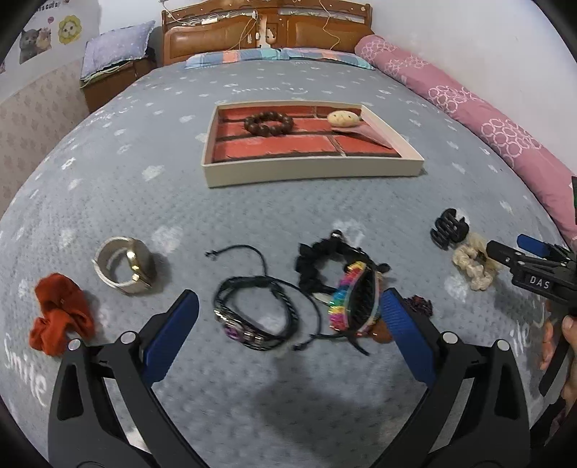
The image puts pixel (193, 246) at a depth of 21.4 centimetres.
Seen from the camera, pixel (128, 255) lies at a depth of 16.2 centimetres.
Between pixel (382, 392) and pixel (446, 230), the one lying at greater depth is pixel (446, 230).
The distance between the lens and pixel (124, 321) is 15.3 centimetres.
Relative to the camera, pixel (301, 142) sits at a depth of 35.3 centimetres.
